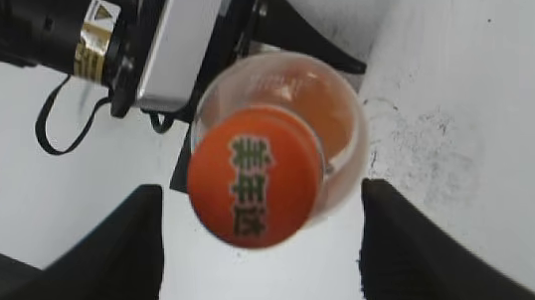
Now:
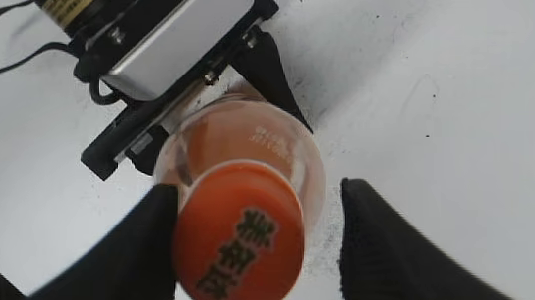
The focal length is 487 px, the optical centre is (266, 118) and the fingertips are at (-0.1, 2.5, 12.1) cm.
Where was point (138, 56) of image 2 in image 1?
[151, 71]
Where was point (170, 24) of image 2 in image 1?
[163, 30]
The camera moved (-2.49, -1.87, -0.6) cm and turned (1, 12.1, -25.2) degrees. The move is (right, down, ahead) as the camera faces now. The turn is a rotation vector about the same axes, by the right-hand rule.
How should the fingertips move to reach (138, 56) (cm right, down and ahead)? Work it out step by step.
In image 1: (151, 71)
Lens distortion: small
Corrected for the turn = (151, 71) rotated by (-1, -12.1, 25.2) degrees = (71, 6)
Disparity in x = 71 - 138 = -67 px
Pixels from centre = 71 - 266 = -195 px
Depth = (focal length * move right - pixels from centre * move ahead) / disparity = (487 * (-2.49) - (-195) * (-0.6)) / (-67) = (-1212.63 - 117) / (-67) = -1329.63 / (-67) = 19.8 cm
Right of the camera = (x - centre x) * depth / focal length = (138 - 266) * 19.8 / 487 = -5.2 cm
Down from the camera = (y - centre y) * depth / focal length = (56 - 118) * 19.8 / 487 = -2.5 cm
From the fingertips = (right, down, depth) - fingertips = (-5.2, -2.5, 19.8) - (-0.1, 2.5, 12.1) = (-5.1, -5.0, 7.7) cm
Between the fingers? no
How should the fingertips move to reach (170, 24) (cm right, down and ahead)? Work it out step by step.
In image 1: (163, 30)
Lens distortion: small
Corrected for the turn = (163, 30) rotated by (-1, -12.1, 25.2) degrees = (103, -27)
Disparity in x = 103 - 170 = -67 px
Pixels from centre = 103 - 266 = -163 px
Depth = (focal length * move right - pixels from centre * move ahead) / disparity = (487 * (-2.49) - (-163) * (-0.6)) / (-67) = (-1212.63 - 97.8) / (-67) = -1310.43 / (-67) = 19.6 cm
Right of the camera = (x - centre x) * depth / focal length = (170 - 266) * 19.6 / 487 = -3.9 cm
Down from the camera = (y - centre y) * depth / focal length = (24 - 118) * 19.6 / 487 = -3.8 cm
From the fingertips = (right, down, depth) - fingertips = (-3.9, -3.8, 19.6) - (-0.1, 2.5, 12.1) = (-3.8, -6.3, 7.5) cm
Between the fingers? no
